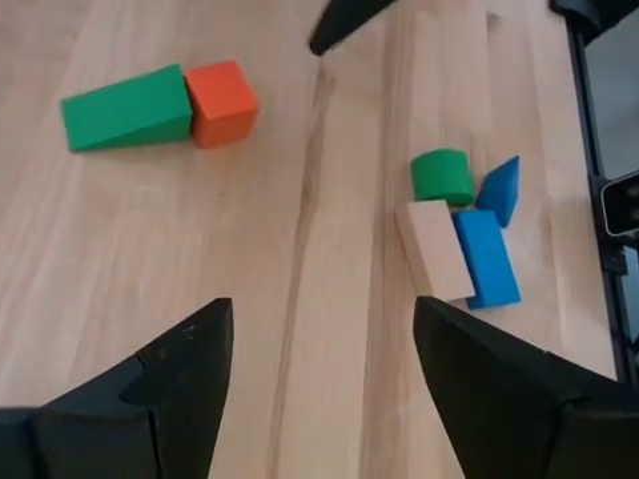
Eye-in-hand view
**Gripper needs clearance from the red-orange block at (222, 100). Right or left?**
Right

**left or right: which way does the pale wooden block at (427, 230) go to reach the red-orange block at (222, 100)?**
Left

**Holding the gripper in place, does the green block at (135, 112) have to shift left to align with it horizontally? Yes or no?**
No

